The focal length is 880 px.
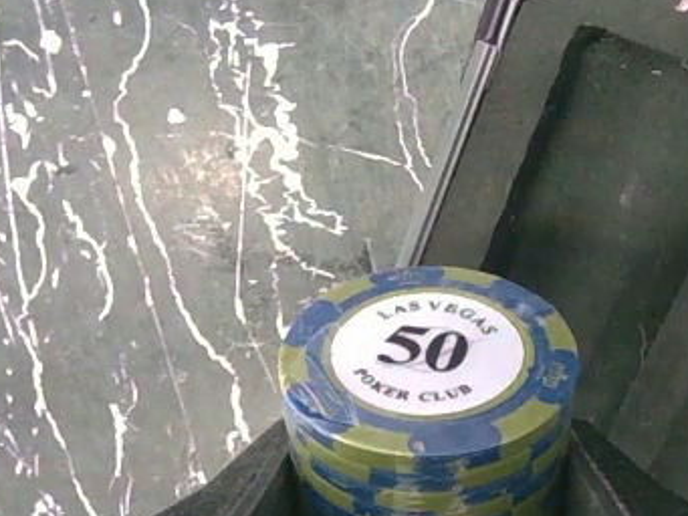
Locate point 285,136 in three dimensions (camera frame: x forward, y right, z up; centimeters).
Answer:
(25.8, -1.6, 3.5)

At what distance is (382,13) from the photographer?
238mm

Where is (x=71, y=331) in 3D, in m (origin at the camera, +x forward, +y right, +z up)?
(0.308, -0.091, -0.026)

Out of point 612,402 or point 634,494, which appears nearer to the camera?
point 634,494

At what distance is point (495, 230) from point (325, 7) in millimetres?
95

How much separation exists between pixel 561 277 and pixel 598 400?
0.030 meters

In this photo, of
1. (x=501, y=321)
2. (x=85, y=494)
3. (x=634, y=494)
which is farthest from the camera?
(x=85, y=494)

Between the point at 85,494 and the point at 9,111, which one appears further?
the point at 85,494

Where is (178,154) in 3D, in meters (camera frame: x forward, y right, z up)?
(0.275, -0.049, 0.031)

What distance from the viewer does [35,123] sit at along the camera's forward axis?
0.969 feet

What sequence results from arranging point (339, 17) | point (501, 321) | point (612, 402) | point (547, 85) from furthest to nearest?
point (339, 17) > point (612, 402) > point (547, 85) > point (501, 321)

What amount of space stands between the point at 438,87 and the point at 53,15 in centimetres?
12.6

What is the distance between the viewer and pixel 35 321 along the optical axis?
1.029 feet

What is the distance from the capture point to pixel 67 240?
30.0 cm

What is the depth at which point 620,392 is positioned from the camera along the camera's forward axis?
19.5cm

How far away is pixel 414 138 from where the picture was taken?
241 mm

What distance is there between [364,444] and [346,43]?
163mm

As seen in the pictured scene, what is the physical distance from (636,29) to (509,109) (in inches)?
1.14

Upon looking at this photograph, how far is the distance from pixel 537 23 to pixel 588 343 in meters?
0.073

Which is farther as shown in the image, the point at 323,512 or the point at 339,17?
the point at 339,17

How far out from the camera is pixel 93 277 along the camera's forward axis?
0.980ft

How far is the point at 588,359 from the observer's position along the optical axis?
199mm

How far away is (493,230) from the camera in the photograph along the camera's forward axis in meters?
0.183
